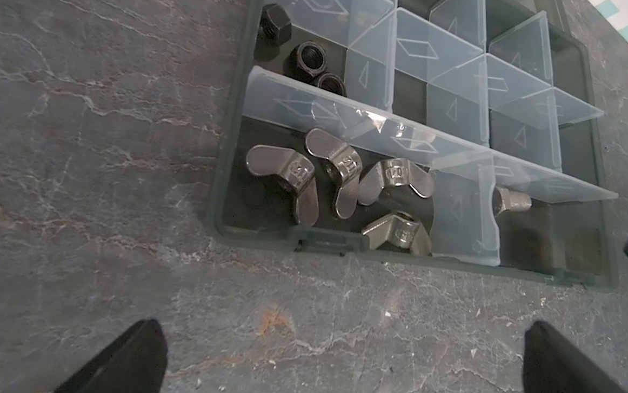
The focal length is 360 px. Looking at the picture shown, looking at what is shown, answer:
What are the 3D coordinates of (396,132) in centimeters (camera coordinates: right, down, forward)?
(4.7, -3.4, 19.7)

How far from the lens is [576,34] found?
391 mm

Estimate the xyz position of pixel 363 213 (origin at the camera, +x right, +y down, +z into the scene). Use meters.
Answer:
(0.032, 0.008, 0.230)

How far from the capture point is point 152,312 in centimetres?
18.1

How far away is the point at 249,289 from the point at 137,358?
101mm

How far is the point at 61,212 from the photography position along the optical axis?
0.169 m

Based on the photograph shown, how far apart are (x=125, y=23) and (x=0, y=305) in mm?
128

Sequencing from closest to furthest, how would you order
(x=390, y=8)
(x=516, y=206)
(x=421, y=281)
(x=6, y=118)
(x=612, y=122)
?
(x=6, y=118) < (x=390, y=8) < (x=421, y=281) < (x=516, y=206) < (x=612, y=122)

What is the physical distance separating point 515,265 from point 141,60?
0.964 ft

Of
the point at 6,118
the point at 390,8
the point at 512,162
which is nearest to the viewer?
the point at 6,118

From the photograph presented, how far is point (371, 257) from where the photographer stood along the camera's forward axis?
178 millimetres

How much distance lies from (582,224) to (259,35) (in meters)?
0.288

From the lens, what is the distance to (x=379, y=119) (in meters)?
0.182

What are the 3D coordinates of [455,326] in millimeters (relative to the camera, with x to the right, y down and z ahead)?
(98, 81, 258)

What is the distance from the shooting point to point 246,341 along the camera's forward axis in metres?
0.198

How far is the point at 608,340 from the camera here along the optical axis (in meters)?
0.334

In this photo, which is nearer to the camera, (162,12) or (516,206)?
(162,12)

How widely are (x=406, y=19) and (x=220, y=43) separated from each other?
0.363 feet

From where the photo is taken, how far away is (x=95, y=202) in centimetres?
17.5

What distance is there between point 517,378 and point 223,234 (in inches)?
9.78

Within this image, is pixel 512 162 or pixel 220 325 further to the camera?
pixel 512 162

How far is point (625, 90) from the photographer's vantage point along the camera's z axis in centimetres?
42.5
